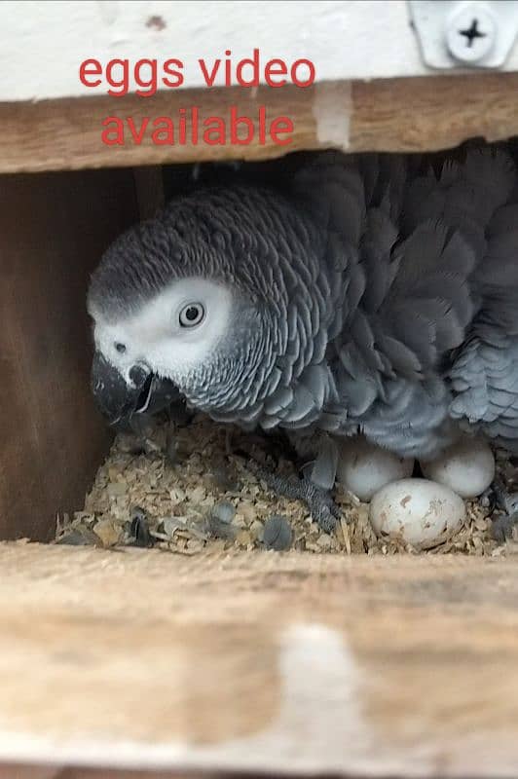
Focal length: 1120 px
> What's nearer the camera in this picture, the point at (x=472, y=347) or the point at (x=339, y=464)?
point at (x=472, y=347)
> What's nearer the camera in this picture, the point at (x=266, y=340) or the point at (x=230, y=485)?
point at (x=266, y=340)
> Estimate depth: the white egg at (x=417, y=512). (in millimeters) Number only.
456
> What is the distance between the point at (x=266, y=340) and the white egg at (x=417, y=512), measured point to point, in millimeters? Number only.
106
